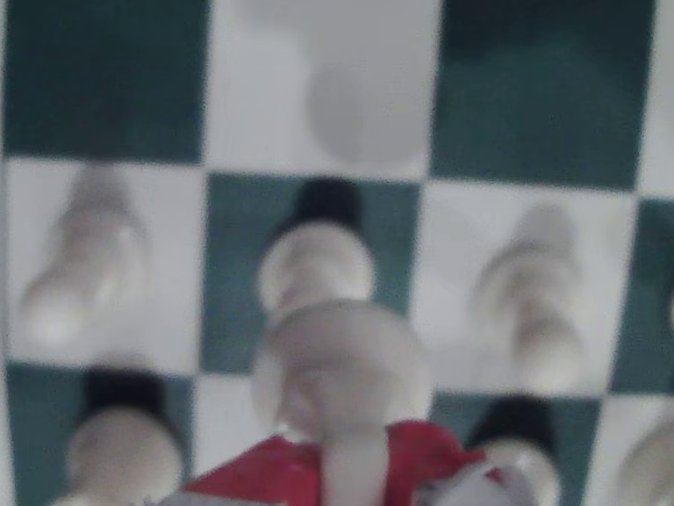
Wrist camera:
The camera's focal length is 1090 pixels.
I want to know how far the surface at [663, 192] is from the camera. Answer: 186 millimeters
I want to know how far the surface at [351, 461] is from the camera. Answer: 114 millimeters
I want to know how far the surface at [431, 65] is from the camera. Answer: 182 millimeters
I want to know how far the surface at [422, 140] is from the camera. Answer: 185 millimeters
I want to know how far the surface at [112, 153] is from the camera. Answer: 188 millimeters
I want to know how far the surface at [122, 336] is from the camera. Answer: 197 millimeters
